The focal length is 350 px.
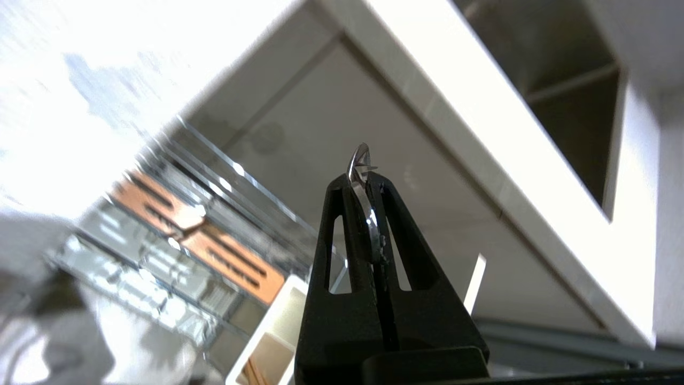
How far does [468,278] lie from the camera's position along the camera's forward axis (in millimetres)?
430

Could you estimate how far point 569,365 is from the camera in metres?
0.637

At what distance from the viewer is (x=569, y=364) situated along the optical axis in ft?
2.097

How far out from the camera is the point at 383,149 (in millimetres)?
455

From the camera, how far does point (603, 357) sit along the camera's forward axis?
1.983 feet

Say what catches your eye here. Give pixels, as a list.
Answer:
- fork (368,214)
